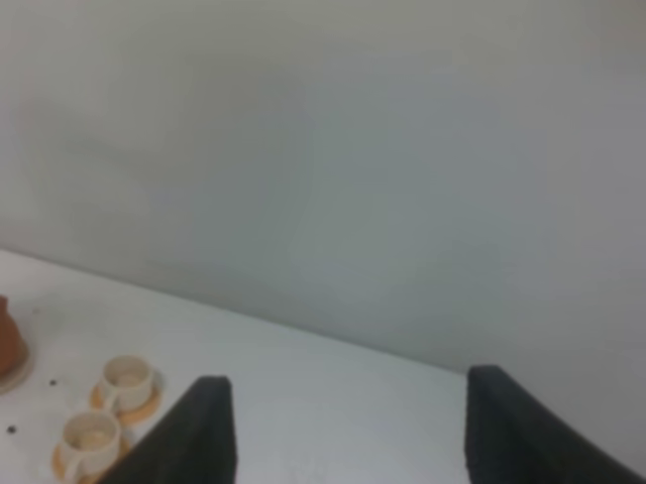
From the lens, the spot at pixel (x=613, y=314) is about 74.3 centimetres away.
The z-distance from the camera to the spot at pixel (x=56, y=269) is 86.1 centimetres.
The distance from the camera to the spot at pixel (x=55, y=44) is 70.6 centimetres.
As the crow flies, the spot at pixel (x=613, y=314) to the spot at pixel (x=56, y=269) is 73.0 centimetres.
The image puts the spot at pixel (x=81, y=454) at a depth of 57.4 centimetres.
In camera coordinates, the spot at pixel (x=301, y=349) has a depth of 83.4 centimetres.
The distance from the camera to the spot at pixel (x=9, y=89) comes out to 75.8 centimetres.
